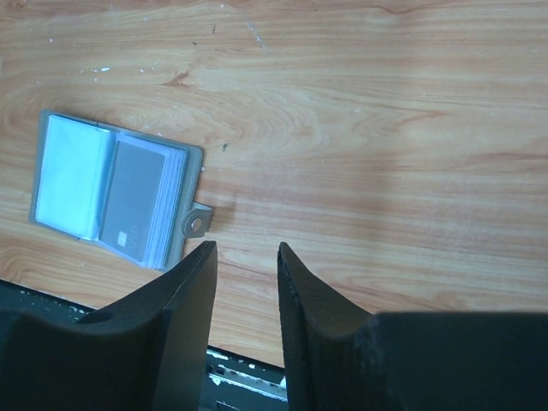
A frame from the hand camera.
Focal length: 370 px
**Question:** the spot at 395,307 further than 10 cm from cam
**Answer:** Yes

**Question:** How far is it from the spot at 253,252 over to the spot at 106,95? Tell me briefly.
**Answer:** Somewhere around 18.3 cm.

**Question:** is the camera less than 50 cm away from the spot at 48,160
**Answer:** Yes

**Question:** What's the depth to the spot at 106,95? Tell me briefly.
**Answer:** 30.6 cm.

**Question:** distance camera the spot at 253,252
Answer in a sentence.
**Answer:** I'd estimate 27.2 cm.

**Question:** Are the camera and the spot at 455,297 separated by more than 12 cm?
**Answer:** Yes

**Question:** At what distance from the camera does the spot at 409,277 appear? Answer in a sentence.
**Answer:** The depth is 23.8 cm.

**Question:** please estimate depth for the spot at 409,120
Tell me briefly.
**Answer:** Roughly 23.2 cm from the viewpoint.

